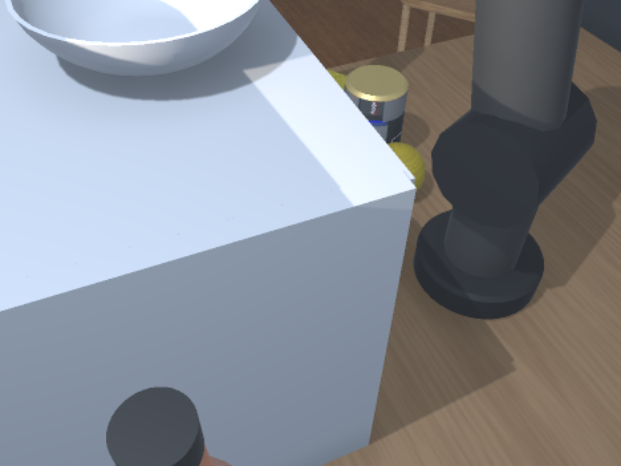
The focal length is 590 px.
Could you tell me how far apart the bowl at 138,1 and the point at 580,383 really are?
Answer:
Around 48.8 centimetres
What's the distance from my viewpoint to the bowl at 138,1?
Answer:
Around 40.3 centimetres
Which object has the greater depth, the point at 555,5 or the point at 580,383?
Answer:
The point at 580,383
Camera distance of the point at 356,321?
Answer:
Around 35.4 centimetres
